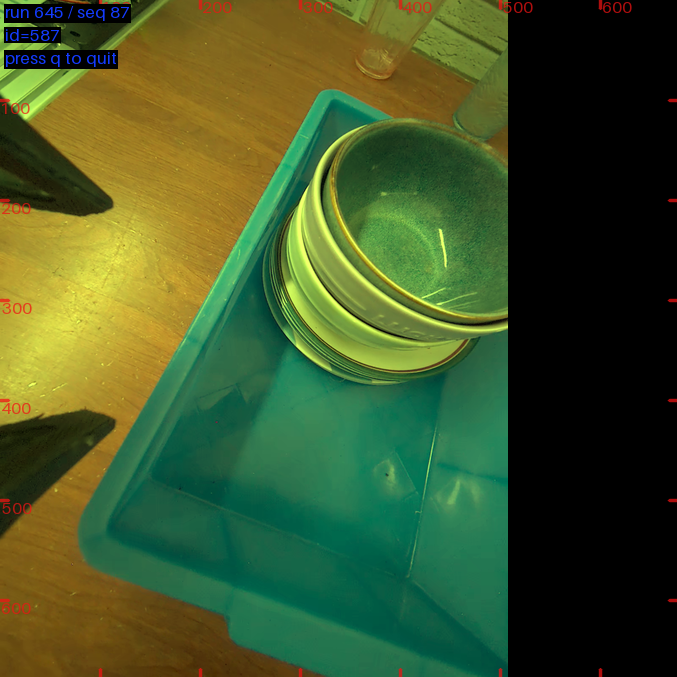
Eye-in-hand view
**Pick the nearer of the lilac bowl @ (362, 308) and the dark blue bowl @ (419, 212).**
lilac bowl

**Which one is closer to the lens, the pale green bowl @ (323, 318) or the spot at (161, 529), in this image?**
spot at (161, 529)

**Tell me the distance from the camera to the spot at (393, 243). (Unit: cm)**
21.8

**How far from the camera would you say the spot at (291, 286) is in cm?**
23.5

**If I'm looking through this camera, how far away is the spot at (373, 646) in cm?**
14.9

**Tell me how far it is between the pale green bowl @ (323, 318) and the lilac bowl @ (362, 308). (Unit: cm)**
3.9

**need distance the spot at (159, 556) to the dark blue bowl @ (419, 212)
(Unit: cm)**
27.3

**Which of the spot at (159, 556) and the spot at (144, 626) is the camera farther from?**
spot at (144, 626)

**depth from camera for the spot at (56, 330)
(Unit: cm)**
24.4

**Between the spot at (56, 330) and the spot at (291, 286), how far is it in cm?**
18.9

